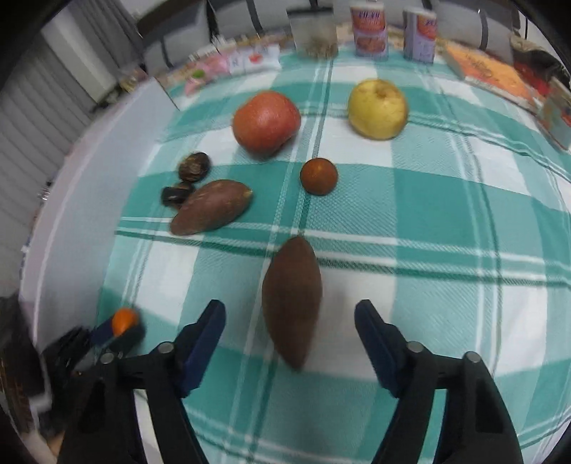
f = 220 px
Ignoring horizontal offset, is the brown oval fruit at x=292, y=290 down or up from the small orange fruit at x=318, y=176 in the frame?
down
Horizontal direction for moving the checked green-and-white cloth at x=445, y=223 to the small orange fruit at x=318, y=176? (left/right)
left
Quick one: in the image, is the brown oval fruit at x=292, y=290 right of the checked green-and-white cloth at x=445, y=223 or left of it?
left
Would the gripper, opening to 1 centimeter, be too small for the small orange fruit at x=318, y=176?
yes
Based on the image, is the brown oval fruit at x=292, y=290 less than 6 centimeters across?
yes
